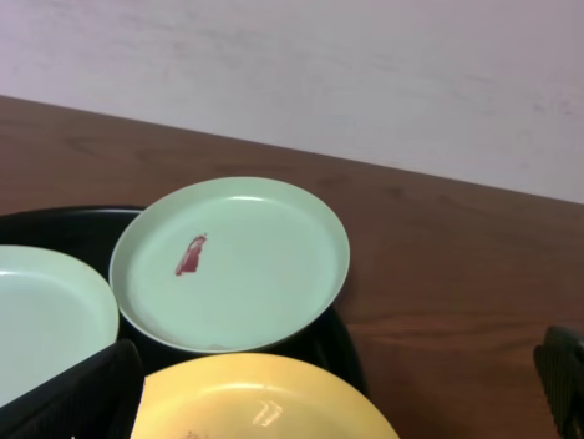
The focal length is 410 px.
[request] How far does the hand need to go straight ahead to be even with the tray at (79, 231), in cm? Just the number.
[reply] 23
[request] Give the along-axis distance from the fingertip plane to the yellow plate at (234, 398). (Unit: cm) Just the number.
[reply] 10
[request] I need to line up with the yellow plate at (234, 398). How far sideways, in cm? Just the number. Count left as positive.
[reply] 6
[request] What's the sideways correction so the jaws line up with the tray at (79, 231), in cm? Just the number. Use signs: + is left.
[reply] 21
[request] In the hand cam, gripper up or down to aim squarely at the yellow plate at (234, 398)?
[reply] down
